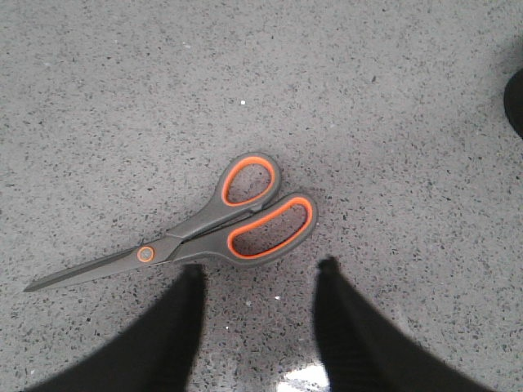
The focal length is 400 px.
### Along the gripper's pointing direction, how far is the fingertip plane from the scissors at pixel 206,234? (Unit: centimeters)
14.9 cm.

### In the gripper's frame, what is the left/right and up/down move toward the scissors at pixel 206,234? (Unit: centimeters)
3.6 cm left and 6.1 cm down.

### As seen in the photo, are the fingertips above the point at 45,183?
No.

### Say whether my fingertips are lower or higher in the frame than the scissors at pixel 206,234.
Lower.

